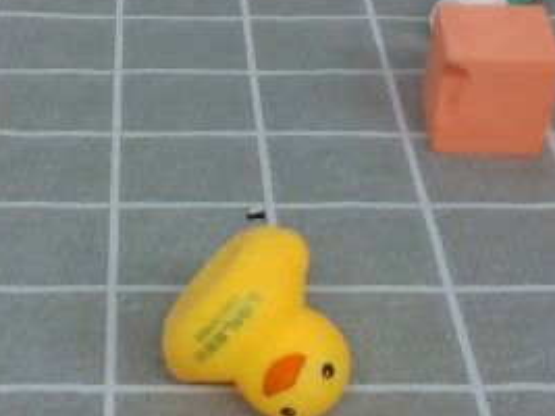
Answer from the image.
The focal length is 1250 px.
How far from the camera would you say the surface at (294, 59) is? (in millimeters) Roughly is fine.
469 millimetres
How long would a straight line from the surface at (28, 123) to the surface at (200, 310) be? (in millimeters) Roughly is fine.
144 millimetres
Please determine how far apart the surface at (53, 182) and the surface at (531, 298) are. (in millimeters) Roughly is fine.
151 millimetres
Looking at this photo, what's the depth of the surface at (531, 298)? (in millimeters) Roughly is fine.
371 millimetres
If I'm looking through this camera, how far away is the surface at (200, 310)? (in millimeters) Roughly is fine.
309 millimetres
I'd like to know how much farther the surface at (28, 123) is than the surface at (19, 275) from where the camera is. (in millimeters) Roughly is fine.
62 millimetres
what depth is the surface at (547, 80) at
(in millimeters) Roughly is fine.
410 millimetres
camera to the surface at (53, 182) distance pls
(in millimeters) Roughly is fine.
399 millimetres
